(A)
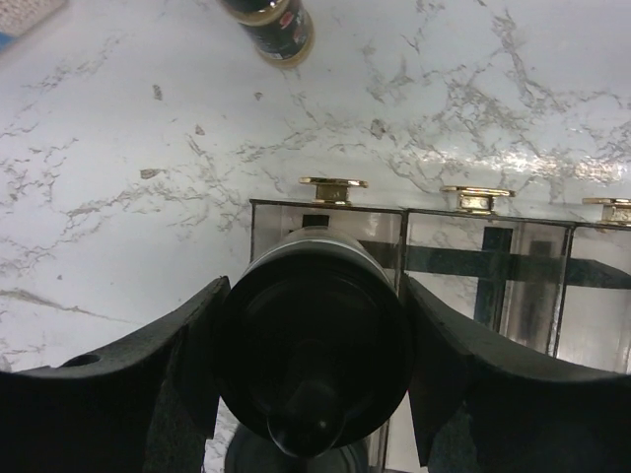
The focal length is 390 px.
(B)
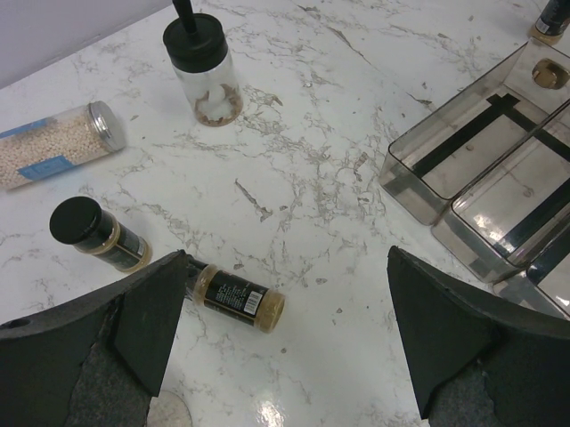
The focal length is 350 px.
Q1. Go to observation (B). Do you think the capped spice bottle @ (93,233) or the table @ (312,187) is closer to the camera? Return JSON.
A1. {"result": "capped spice bottle"}

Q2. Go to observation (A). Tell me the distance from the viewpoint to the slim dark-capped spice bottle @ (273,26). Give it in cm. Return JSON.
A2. {"result_cm": 19.4}

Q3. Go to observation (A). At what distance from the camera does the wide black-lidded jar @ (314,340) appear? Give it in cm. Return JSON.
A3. {"result_cm": 8.7}

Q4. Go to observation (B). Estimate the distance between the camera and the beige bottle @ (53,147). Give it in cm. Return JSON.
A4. {"result_cm": 38.2}

